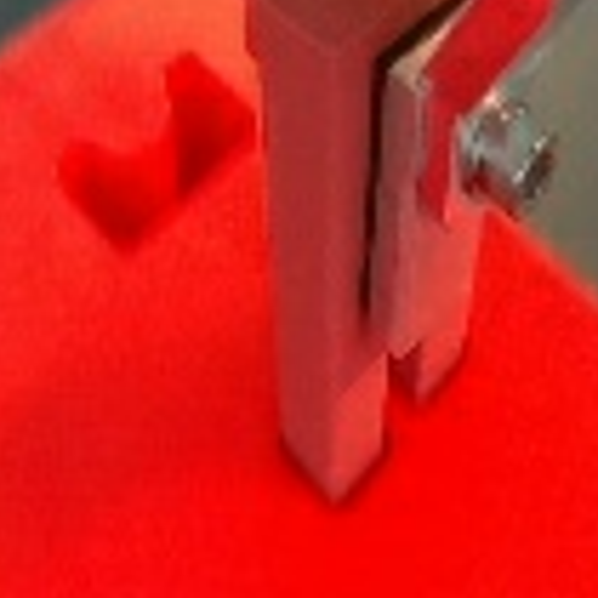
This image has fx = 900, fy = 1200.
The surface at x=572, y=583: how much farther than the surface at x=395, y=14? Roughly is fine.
approximately 4cm

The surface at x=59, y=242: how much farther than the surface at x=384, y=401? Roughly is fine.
approximately 3cm

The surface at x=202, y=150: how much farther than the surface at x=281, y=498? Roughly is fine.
approximately 6cm

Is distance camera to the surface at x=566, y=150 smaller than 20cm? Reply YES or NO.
NO

